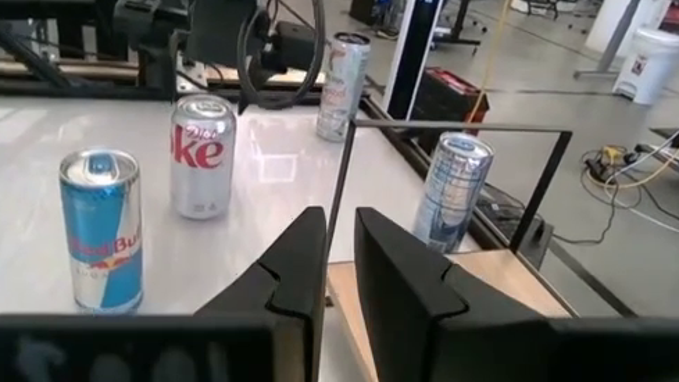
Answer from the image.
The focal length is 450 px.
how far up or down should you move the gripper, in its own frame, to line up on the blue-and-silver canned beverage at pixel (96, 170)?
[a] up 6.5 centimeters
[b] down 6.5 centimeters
[b] down 6.5 centimeters
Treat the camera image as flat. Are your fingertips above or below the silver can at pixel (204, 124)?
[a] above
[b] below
[b] below
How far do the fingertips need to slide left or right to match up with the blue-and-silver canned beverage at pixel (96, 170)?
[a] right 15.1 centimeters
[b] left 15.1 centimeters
[b] left 15.1 centimeters
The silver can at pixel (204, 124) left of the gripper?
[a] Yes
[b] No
[a] Yes
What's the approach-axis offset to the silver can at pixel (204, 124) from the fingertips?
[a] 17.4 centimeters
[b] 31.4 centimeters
[b] 31.4 centimeters
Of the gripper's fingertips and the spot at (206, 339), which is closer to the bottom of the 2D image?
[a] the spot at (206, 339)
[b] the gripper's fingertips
[a] the spot at (206, 339)
